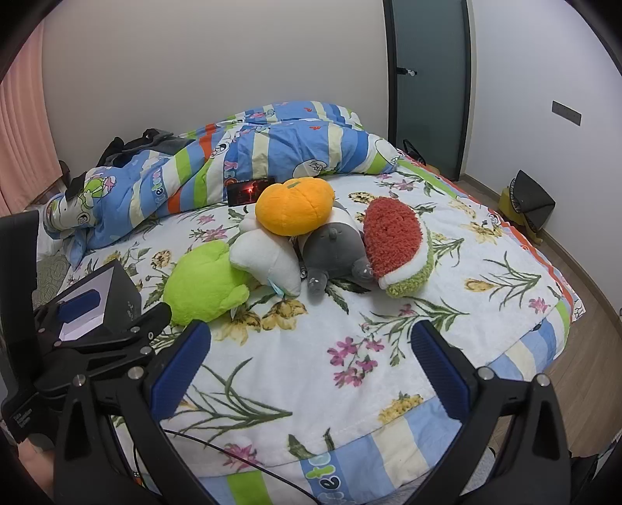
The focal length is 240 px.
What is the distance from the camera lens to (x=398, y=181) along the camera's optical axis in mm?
735

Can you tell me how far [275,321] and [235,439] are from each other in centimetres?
21.3

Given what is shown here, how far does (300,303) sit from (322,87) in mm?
1291

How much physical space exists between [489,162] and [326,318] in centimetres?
208.8

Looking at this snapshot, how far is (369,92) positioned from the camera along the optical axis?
4.072 ft

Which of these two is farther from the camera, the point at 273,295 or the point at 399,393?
the point at 273,295

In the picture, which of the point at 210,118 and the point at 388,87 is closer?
the point at 210,118

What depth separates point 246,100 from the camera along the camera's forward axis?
1.082 meters

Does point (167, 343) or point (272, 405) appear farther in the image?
point (167, 343)

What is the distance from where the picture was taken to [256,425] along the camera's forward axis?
0.853 feet

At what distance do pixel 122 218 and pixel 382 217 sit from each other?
0.776 meters

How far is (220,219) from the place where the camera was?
0.669m

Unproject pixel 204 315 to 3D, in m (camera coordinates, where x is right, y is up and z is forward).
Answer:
(-0.180, -0.106, 0.361)

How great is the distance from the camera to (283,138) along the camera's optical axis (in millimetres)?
699

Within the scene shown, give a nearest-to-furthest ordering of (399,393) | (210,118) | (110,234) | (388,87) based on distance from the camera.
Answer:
(399,393) → (110,234) → (210,118) → (388,87)

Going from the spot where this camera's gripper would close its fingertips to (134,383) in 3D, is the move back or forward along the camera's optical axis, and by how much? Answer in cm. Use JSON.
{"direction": "back", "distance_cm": 7.0}

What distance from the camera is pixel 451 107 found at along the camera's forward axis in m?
1.409

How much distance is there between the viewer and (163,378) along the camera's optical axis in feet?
0.223

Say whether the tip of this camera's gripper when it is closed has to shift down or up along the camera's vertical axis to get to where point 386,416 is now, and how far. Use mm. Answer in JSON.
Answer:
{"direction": "down", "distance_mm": 182}

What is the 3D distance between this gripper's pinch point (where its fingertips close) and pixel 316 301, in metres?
0.293

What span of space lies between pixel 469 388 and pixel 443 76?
2.032m

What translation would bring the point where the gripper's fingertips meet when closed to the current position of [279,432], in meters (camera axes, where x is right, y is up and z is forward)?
(-0.045, -0.205, 0.121)

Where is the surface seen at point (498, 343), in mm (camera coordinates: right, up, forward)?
(321, -157, 295)

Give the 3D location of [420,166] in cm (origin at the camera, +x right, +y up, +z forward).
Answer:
(43.9, 34.6, 85.3)

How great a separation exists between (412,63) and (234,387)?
188.3 centimetres

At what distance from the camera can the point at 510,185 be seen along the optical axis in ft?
4.229

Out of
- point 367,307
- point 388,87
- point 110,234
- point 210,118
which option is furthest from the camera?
point 388,87
